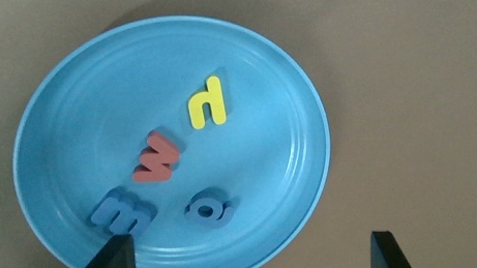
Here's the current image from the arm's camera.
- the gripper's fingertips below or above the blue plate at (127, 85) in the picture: below
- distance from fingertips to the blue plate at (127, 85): 139 mm
